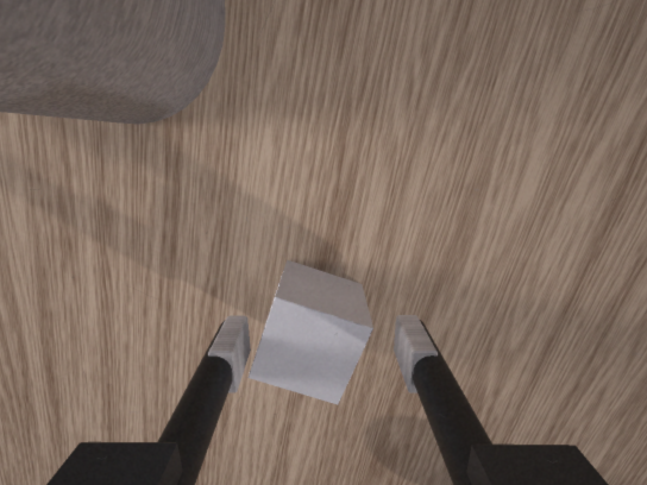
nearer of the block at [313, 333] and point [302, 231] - the block at [313, 333]
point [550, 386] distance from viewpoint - 6.2 inches
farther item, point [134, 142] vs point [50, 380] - point [50, 380]
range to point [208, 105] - 4.7 inches
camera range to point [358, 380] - 6.2 inches
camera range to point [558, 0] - 4.3 inches
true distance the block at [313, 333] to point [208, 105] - 3.7 inches
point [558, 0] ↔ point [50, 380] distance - 10.9 inches
